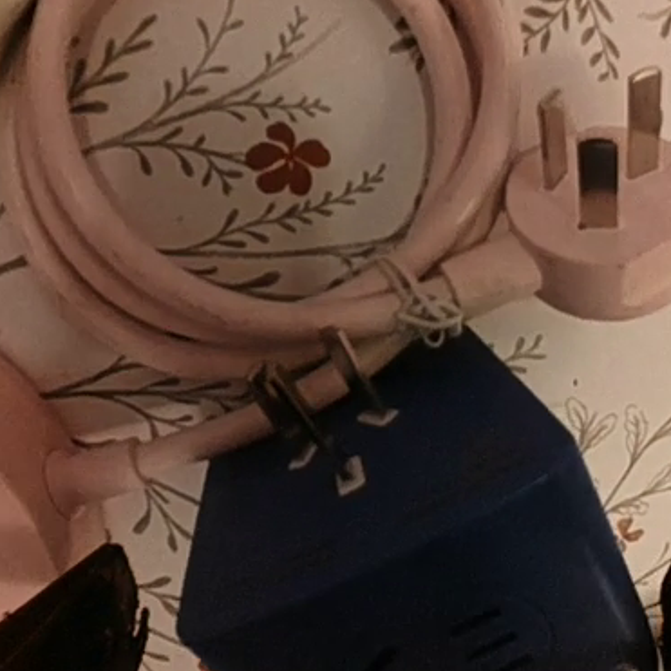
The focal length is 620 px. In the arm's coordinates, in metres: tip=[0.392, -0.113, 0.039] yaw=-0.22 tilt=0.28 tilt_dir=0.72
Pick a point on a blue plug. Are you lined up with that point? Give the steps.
Blue plug: pixel (462, 585)
Where the gripper would land: (400, 592)
Offset right in the picture ≈ 0.004 m
Offset up in the picture ≈ 0.017 m
Picture right, in the arm's axes = (cos(yaw), sin(yaw)) = (cos(-0.22), sin(-0.22)) = (0.976, -0.218)
Picture up, in the arm's axes = (-sin(yaw), cos(yaw)) = (0.218, 0.976)
Move = offset right × picture right + offset up × picture up = 0.004 × (0.976, -0.218) + 0.017 × (0.218, 0.976) = (0.008, 0.016) m
Goal = tip + move = (0.392, -0.113) + (0.008, 0.016) = (0.400, -0.097) m
Length of the move = √(0.008² + 0.016²) = 0.018 m
Lined up (within 0.02 m)? 0.018 < 0.02, so yes
